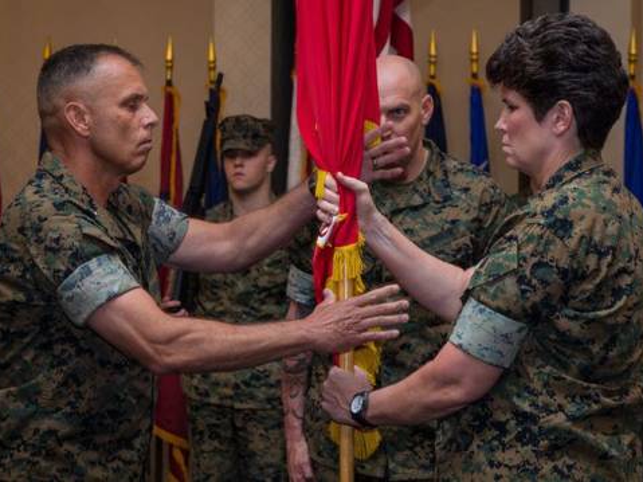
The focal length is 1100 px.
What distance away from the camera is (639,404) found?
1.95 m

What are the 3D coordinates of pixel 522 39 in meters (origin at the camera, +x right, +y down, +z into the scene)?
(0.36, -0.36, 1.95)

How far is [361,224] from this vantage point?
2.26 m

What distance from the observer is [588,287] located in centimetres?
185

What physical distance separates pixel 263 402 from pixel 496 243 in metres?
2.37

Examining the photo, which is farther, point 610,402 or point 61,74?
point 61,74

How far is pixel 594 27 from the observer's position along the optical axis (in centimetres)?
192

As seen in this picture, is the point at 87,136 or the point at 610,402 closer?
the point at 610,402

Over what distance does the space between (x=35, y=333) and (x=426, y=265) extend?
2.68 ft

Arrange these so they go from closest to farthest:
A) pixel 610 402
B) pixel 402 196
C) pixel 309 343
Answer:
pixel 610 402, pixel 309 343, pixel 402 196

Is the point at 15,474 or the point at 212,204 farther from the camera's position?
the point at 212,204

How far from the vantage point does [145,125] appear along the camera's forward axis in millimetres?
2442

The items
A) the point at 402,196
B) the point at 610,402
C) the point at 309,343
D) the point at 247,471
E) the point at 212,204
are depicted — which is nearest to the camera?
the point at 610,402

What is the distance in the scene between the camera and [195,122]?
5701 millimetres

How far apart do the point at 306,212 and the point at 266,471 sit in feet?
5.74

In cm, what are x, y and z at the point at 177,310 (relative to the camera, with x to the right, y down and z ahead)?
(-55, 27, 420)

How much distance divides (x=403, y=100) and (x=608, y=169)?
913 millimetres

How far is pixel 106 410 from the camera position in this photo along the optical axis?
7.52 ft

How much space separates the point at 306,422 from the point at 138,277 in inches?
26.5

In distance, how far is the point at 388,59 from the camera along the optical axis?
2907 mm

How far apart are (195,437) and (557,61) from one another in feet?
9.20

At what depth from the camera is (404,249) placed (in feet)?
7.36

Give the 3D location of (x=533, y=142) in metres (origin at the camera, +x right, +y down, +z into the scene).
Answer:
(0.38, -0.18, 2.00)
